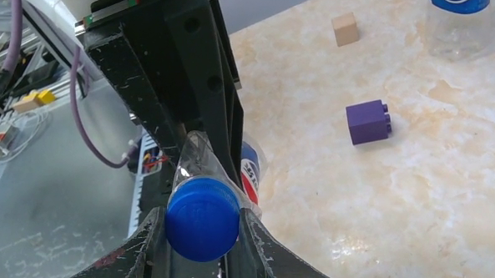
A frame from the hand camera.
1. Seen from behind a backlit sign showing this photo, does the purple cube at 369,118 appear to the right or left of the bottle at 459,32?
right
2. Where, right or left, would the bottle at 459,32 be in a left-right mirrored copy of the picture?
left
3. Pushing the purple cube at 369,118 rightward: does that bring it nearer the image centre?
no
